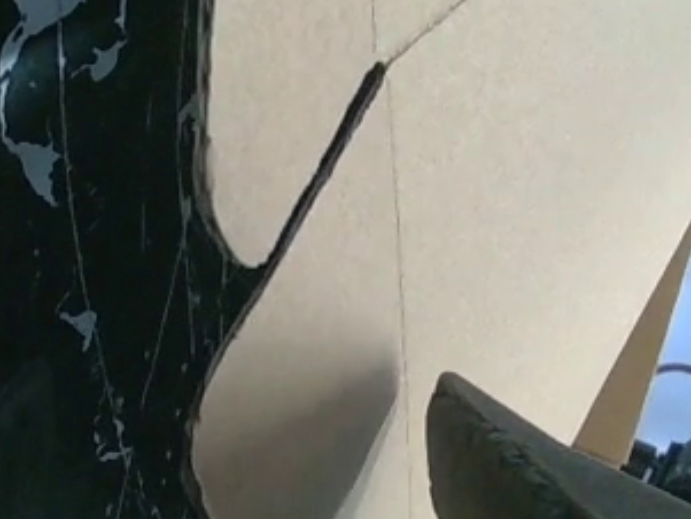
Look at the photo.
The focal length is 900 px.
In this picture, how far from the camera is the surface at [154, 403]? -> Approx. 0.186 m
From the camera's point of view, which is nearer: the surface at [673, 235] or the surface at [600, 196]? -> The surface at [600, 196]
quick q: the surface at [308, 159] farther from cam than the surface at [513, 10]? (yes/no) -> No
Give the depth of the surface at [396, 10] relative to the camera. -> Approx. 0.116 m
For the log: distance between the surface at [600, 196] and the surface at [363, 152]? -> Approx. 0.134 m
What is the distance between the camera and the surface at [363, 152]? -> Approx. 0.120 m
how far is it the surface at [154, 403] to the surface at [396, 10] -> Approx. 0.104 m
